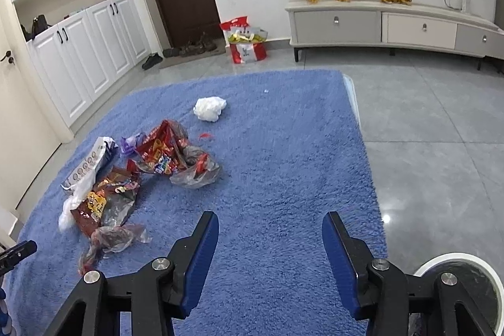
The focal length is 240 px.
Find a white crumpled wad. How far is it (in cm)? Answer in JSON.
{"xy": [210, 108], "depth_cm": 36.8}
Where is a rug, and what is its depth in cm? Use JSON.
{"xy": [285, 163], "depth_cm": 28.8}
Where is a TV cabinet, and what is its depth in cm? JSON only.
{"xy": [395, 29], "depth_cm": 130.6}
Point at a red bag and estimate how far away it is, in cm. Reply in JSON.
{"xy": [245, 43], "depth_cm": 166.5}
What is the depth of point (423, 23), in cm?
121.3
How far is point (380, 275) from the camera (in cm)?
6.9
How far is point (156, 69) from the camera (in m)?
2.232
